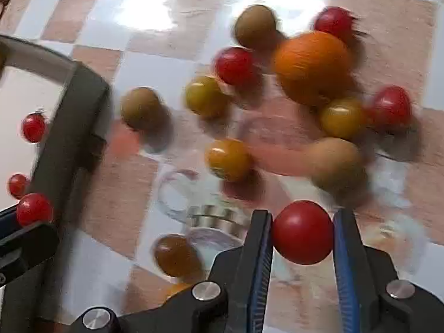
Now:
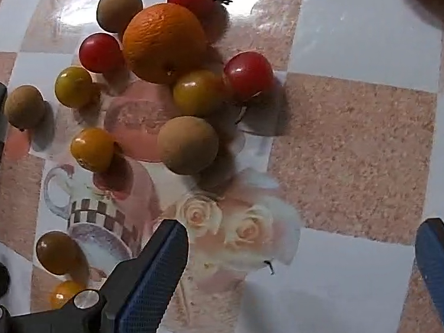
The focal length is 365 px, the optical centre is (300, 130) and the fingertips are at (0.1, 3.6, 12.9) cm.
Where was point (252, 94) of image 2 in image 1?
[399, 125]
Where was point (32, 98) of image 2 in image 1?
[152, 101]
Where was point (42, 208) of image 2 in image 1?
[152, 209]
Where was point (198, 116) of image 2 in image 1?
[346, 139]
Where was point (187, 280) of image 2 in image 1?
[316, 287]
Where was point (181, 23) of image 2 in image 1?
[338, 53]
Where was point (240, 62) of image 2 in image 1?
[388, 95]
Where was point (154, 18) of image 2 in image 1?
[313, 45]
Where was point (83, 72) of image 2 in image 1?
[216, 83]
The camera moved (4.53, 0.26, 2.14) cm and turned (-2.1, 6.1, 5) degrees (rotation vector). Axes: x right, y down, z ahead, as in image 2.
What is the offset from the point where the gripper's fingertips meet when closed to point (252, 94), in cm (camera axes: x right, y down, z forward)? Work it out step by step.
In image 1: (399, 125)
Lens distortion: small
Without the rotation = (399, 125) rotated by (2.1, -6.1, -5) degrees = (357, 105)
Disparity in x = 357 - 252 = 105 px
Pixels from centre = 357 - 300 = 57 px
Depth = (focal length × move right - pixels from centre × move ahead) / disparity = (365 × 4.53 - 57 × 2.14) / 105 = (1653.45 - 121.98) / 105 = 1531.47 / 105 = 14.6 cm
Right of the camera = (x - centre x) × depth / focal length = (252 - 300) × 14.6 / 365 = -1.9 cm
Down from the camera = (y - centre y) × depth / focal length = (94 - 130) × 14.6 / 365 = -1.4 cm
Offset = (right, down, depth) - fingertips = (-1.9, -1.4, 14.6) - (0.1, 3.6, 12.9) = (-2.0, -5.0, 1.7) cm
Would the fingertips close on that exact spot? no
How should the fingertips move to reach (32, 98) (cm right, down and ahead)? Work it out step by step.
In image 1: (152, 101)
Lens distortion: too large to triangulate
Estimated depth ≈ 16.3 cm
Right of the camera ≈ -15.0 cm
Down from the camera ≈ -1.8 cm
Offset = (right, down, depth) - fingertips = (-15.0, -1.8, 16.3) - (0.1, 3.6, 12.9) = (-15.1, -5.4, 3.4) cm
Would the fingertips close on that exact spot? no
